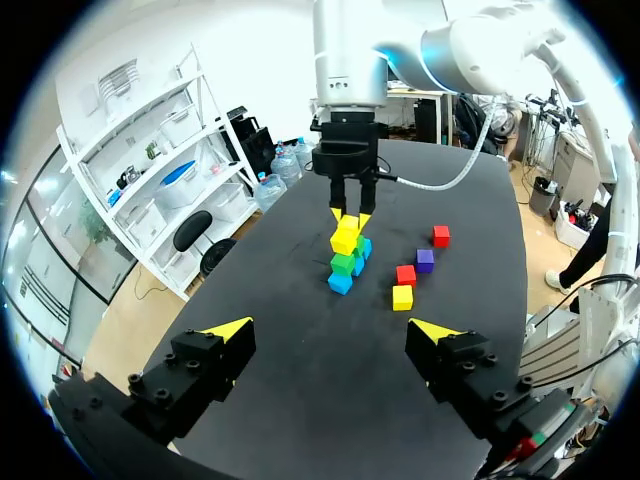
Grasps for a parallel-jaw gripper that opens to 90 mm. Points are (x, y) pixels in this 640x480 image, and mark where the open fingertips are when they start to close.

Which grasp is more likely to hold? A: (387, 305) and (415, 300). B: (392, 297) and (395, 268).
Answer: A

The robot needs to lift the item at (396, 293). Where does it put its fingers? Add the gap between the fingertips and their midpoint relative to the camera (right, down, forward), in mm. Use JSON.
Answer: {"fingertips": [[386, 301], [417, 299]], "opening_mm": 51, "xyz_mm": [119, 92, 323]}

